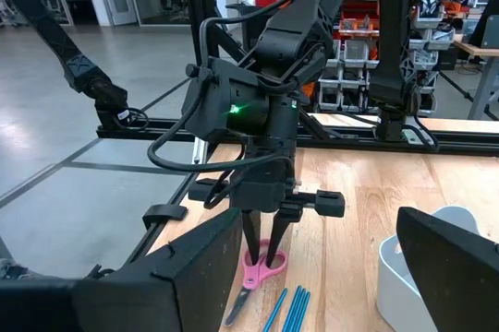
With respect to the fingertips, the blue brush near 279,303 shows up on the left side of the frame.
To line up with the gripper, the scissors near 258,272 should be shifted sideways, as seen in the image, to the right.
